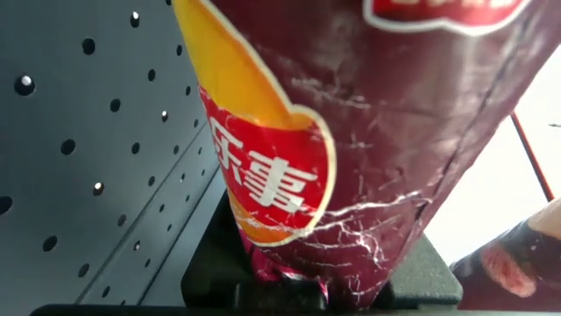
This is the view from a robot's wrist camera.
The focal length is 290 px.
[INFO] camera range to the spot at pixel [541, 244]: 5.3 inches
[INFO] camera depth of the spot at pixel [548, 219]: 5.5 inches
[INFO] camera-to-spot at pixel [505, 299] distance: 5.8 inches
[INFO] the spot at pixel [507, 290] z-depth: 5.8 inches
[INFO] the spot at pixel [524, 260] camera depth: 5.6 inches
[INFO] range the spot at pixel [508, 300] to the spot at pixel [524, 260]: 0.9 inches
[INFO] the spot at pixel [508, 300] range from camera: 5.7 inches
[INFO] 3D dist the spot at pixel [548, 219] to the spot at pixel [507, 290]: 1.6 inches
